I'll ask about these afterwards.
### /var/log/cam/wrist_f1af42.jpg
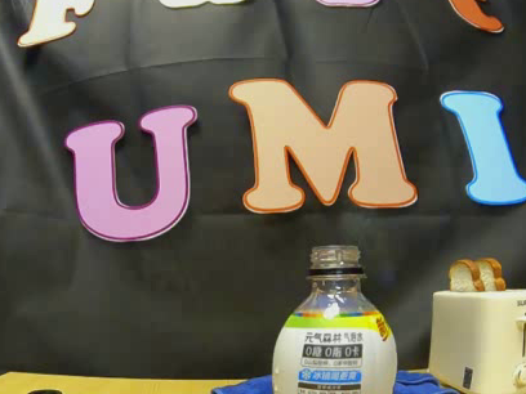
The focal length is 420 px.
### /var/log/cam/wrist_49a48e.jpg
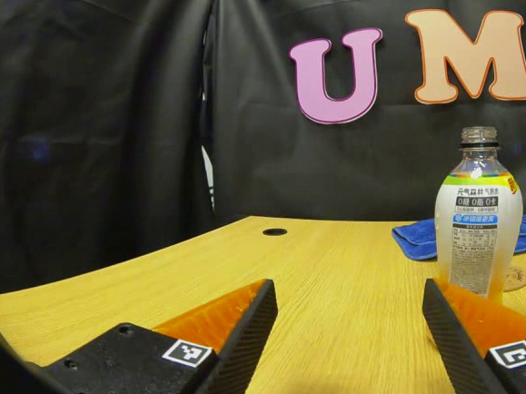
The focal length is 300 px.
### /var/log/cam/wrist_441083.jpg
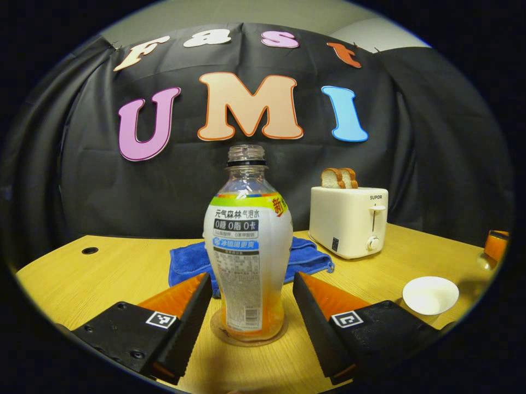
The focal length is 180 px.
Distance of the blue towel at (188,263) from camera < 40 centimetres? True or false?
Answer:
true
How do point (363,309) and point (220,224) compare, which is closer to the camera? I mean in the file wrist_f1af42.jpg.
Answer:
point (363,309)
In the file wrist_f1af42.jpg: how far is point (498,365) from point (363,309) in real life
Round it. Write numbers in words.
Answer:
forty-one centimetres
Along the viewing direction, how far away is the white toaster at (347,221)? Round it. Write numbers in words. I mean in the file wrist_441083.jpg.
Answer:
thirty centimetres
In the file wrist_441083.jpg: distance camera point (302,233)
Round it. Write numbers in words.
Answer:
fifty-three centimetres
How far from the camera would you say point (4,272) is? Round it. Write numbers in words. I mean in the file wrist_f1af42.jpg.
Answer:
sixty-six centimetres
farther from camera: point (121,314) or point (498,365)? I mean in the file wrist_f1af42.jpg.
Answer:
point (121,314)
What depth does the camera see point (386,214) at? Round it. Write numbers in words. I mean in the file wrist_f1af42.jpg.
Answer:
seventy-nine centimetres
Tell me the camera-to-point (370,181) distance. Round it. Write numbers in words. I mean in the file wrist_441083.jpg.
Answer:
fifty-eight centimetres
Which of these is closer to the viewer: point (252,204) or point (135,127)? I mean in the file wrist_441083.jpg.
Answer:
point (252,204)
